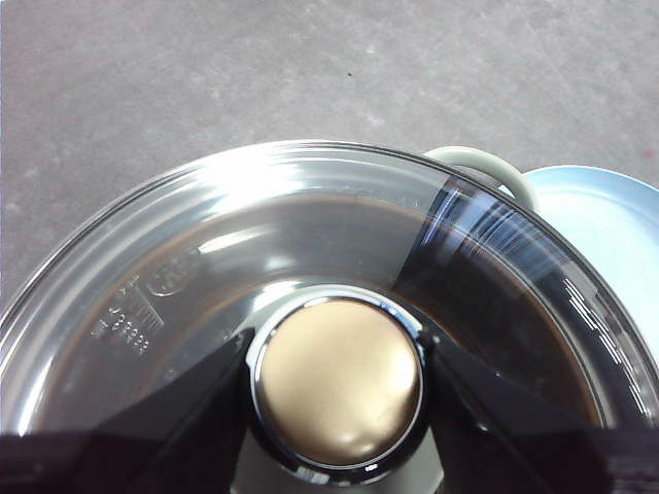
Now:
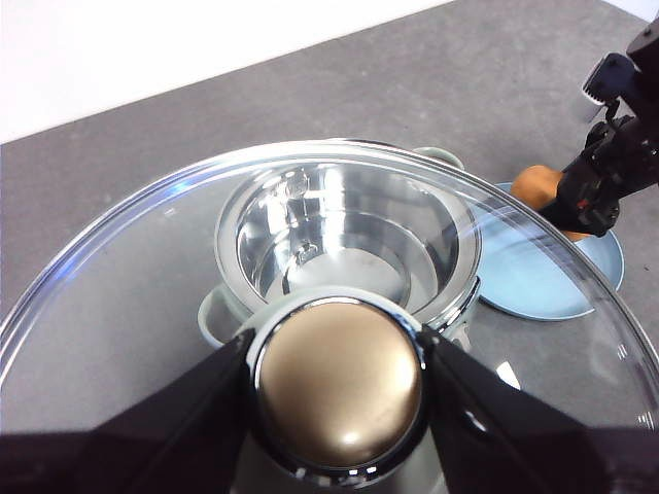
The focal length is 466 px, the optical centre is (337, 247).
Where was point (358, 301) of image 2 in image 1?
moved
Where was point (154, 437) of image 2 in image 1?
on the gripper
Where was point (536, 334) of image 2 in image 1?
hidden
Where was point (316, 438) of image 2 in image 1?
moved
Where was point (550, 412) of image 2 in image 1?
on the gripper
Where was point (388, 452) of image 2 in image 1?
moved
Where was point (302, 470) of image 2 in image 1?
moved
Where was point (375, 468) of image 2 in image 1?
moved
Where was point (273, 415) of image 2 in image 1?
moved
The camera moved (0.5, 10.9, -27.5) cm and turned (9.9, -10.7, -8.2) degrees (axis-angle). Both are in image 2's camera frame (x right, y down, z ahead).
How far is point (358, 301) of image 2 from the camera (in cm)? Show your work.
In image 1: it moved, so can't triangulate
Estimated depth ≈ 11.5 cm
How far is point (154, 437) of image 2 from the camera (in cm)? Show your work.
In image 1: it moves with the camera, so can't triangulate
Estimated depth ≈ 7.5 cm
